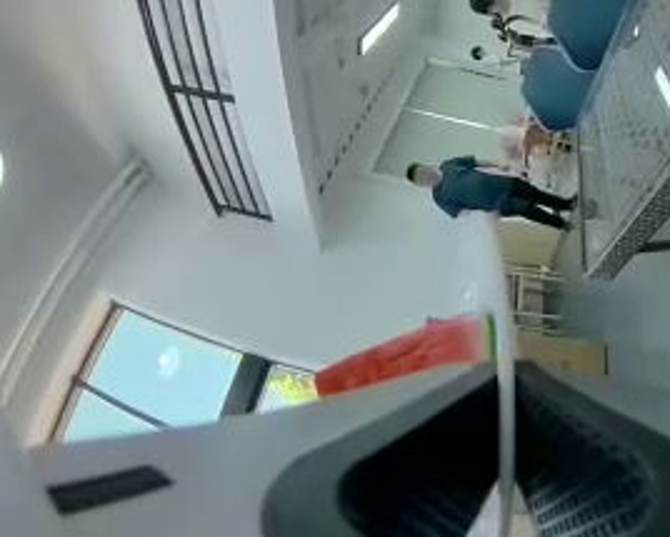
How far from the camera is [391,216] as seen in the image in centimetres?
460.8

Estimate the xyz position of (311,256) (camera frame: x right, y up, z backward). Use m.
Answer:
(-0.266, 0.138, -4.536)

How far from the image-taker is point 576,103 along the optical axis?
1320 millimetres

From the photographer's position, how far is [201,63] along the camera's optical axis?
3.246 m

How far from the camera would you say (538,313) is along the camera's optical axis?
2.960 meters

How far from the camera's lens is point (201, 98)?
3584 millimetres

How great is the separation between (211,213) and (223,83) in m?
1.998

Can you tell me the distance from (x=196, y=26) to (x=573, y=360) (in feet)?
12.109

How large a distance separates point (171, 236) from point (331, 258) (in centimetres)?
203.6

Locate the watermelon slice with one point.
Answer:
(398, 358)

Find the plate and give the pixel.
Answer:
(496, 305)

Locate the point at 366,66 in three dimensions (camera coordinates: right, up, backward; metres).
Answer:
(0.233, 2.480, -4.408)

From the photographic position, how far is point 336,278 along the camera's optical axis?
171.23 inches

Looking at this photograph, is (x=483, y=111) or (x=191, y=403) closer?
(x=191, y=403)

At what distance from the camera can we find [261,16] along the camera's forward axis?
2299 mm

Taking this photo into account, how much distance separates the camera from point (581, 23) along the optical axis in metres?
0.939

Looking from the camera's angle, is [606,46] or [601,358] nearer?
[606,46]

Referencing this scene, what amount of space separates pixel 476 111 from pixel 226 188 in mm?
3938

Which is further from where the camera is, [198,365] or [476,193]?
[198,365]
